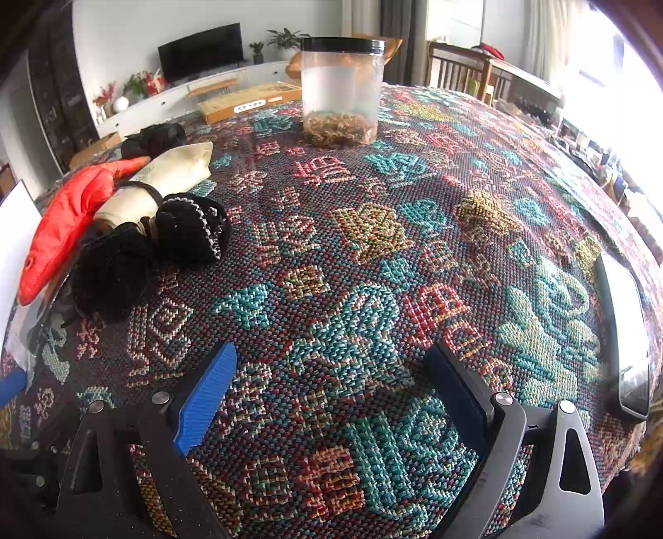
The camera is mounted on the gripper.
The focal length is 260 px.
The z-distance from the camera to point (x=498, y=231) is 155mm.
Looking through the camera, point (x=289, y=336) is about 121mm away.
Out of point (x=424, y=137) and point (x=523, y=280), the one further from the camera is point (x=424, y=137).
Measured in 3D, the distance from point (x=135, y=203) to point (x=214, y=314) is 115mm.
